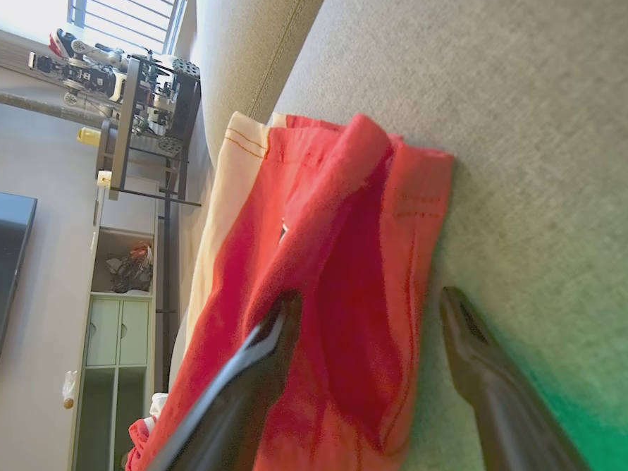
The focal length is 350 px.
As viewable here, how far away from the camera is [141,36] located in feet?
9.810

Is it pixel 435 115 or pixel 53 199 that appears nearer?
pixel 435 115

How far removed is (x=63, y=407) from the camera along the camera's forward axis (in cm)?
193.6

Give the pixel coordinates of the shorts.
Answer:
(329, 218)

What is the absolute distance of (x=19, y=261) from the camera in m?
2.149

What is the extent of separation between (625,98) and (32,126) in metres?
3.390

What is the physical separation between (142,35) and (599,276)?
3.632 meters

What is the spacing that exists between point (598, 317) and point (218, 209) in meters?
0.160

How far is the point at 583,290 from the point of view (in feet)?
0.208

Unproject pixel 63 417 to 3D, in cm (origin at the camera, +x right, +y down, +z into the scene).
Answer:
(-127.7, 93.3, 191.2)

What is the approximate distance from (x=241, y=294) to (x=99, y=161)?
9.061 ft

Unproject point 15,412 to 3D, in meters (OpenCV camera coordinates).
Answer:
(-1.465, 0.874, 1.848)

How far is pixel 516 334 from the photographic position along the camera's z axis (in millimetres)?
75

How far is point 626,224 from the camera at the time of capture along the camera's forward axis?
5.8 centimetres

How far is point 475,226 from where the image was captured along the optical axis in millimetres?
87

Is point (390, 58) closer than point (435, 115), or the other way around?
point (435, 115)

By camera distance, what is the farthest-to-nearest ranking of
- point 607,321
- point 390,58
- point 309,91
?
1. point 309,91
2. point 390,58
3. point 607,321

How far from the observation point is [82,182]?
2.620 meters
